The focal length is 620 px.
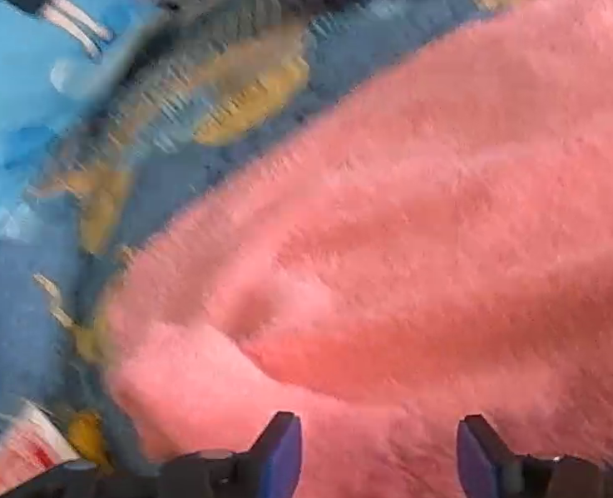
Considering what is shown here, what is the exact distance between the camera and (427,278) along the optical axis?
22.4cm

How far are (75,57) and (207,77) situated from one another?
142 millimetres

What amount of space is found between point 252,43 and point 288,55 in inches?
2.50

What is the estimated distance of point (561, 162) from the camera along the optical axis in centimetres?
23.3

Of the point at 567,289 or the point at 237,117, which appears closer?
the point at 567,289

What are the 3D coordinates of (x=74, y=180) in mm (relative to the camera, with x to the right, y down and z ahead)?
(-218, -64, 548)

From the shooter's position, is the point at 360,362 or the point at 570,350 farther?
the point at 360,362

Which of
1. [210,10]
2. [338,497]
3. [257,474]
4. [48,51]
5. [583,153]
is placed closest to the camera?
[257,474]

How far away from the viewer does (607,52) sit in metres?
0.278

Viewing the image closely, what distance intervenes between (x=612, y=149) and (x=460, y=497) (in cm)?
15.2

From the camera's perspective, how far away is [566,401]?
0.578 feet

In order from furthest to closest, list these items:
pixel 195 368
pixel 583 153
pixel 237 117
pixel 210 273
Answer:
pixel 237 117 → pixel 210 273 → pixel 583 153 → pixel 195 368

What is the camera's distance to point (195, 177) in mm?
393

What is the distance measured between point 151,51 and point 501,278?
1.674 ft

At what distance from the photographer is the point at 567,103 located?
0.862 ft

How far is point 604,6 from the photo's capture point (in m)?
0.310

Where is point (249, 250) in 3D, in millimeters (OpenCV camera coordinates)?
(-26, 1, 281)

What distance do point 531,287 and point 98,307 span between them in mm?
297

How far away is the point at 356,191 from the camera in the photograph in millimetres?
278

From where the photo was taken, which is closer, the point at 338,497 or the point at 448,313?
the point at 338,497

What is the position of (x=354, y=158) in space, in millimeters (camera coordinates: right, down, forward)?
(23, -45, 303)

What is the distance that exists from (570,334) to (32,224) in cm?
45.9

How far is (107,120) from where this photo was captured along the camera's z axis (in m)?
0.577
